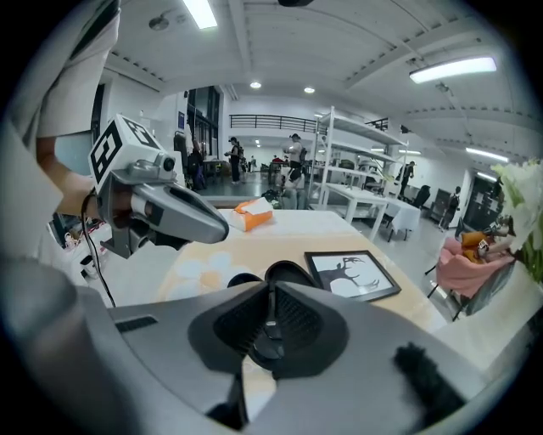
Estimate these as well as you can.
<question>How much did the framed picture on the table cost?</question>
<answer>Can't tell from the photo.</answer>
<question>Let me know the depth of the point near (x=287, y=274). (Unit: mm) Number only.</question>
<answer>239</answer>
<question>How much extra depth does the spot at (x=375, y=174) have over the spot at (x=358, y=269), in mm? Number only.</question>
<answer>1836</answer>
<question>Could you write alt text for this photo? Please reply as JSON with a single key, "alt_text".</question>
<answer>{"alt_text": "Fisheye view over a gripper's dark jaws towards a table with a framed picture and an orange and white packet, in a large bright room with shelves and people in the background."}</answer>
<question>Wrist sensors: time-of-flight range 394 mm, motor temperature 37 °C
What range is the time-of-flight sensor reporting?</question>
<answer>The time-of-flight sensor reports a range of 394 mm.</answer>
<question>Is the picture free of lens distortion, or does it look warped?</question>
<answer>Warped, with a fisheye look.</answer>
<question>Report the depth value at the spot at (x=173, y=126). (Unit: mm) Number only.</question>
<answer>2221</answer>
